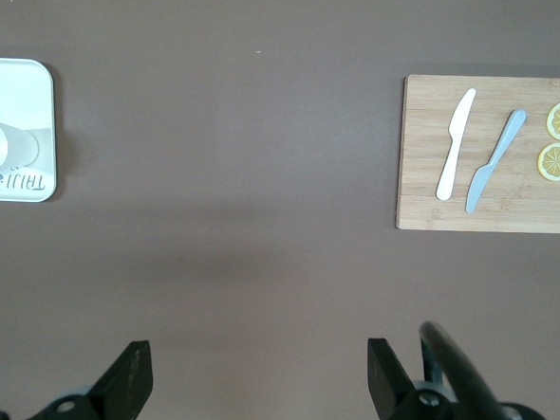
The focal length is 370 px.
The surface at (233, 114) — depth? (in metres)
About 0.576 metres.
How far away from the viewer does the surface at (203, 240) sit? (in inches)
Maybe 23.7 inches.
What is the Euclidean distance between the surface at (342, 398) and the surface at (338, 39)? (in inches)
approx 23.4 inches
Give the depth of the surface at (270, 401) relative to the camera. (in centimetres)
63.3 centimetres, roughly.
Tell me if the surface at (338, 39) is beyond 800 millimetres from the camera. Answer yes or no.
no
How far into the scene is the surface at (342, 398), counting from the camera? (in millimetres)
It's 631 millimetres away.
